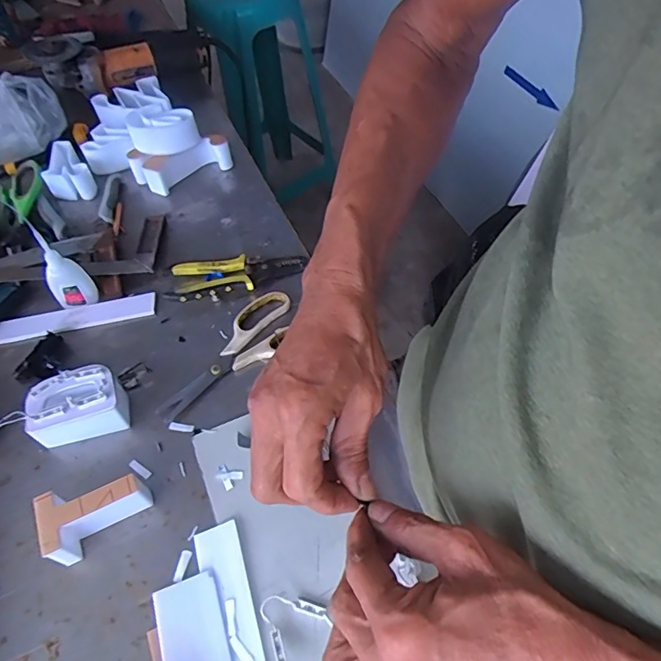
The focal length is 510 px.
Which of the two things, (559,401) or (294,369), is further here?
(294,369)

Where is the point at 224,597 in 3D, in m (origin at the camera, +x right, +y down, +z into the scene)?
(-0.087, 0.218, 0.415)

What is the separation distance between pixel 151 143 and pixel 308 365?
55.2 cm

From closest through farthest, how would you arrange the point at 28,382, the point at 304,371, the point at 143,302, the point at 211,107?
the point at 304,371, the point at 28,382, the point at 143,302, the point at 211,107

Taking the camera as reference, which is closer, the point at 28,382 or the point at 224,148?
the point at 28,382

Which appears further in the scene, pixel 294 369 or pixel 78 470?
pixel 78 470

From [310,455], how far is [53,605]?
1.038 ft

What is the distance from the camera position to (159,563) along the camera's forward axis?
0.439 meters

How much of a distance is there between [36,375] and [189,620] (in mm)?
311

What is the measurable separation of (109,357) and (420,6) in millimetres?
450

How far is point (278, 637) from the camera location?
390mm

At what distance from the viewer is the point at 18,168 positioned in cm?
71.9

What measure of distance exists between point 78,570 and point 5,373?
0.795 feet

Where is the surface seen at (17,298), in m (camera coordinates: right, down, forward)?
(-0.374, -0.039, 0.608)

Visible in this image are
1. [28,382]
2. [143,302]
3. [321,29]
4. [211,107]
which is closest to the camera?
[28,382]

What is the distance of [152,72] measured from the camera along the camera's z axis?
87.3cm

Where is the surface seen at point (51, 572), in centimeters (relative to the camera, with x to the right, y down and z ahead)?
(-24.0, 20.8, 43.8)

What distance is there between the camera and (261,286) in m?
0.609

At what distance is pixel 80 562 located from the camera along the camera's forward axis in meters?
0.442

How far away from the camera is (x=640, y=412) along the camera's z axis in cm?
22.2

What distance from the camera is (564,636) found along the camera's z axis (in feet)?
0.682

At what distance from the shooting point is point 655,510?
213 mm

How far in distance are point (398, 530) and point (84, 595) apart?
31.2 centimetres
